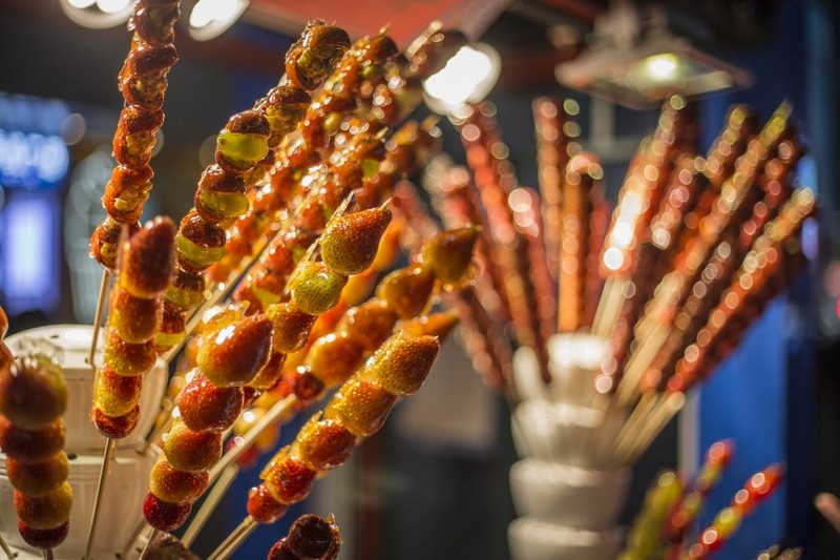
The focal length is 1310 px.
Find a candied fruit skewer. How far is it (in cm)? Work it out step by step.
Position in the image: (211, 219)
Endpoints: (161, 351), (253, 111)
Span in the image = √((253 - 161)² + (351 - 111)²) = 257 px
Actual span ≈ 16.4 cm
Depth = focal length × actual span / span in the image = 1310 × 16.4 / 257 = 83.6 cm
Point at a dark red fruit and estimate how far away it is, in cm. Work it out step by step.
Position in the image: (209, 405)
Endpoints: (177, 399), (242, 409)
Span in the image = √((242 - 177)² + (409 - 399)²) = 66 px
Actual span ≈ 4.0 cm
Depth = focal length × actual span / span in the image = 1310 × 4.0 / 66 = 79.4 cm
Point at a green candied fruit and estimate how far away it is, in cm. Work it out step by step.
Position in the image: (243, 147)
Endpoints: (217, 143), (268, 152)
Span in the image = √((268 - 217)² + (152 - 143)²) = 52 px
Actual span ≈ 3.2 cm
Depth = focal length × actual span / span in the image = 1310 × 3.2 / 52 = 80.6 cm
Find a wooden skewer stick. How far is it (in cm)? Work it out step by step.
Position in the image: (99, 314)
Endpoints: (90, 366), (106, 269)
Span in the image = √((106 - 90)² + (366 - 269)²) = 98 px
Actual span ≈ 6.6 cm
Depth = focal length × actual span / span in the image = 1310 × 6.6 / 98 = 88.2 cm
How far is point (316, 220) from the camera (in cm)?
91.0
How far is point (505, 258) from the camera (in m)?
1.615
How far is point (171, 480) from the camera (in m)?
0.834
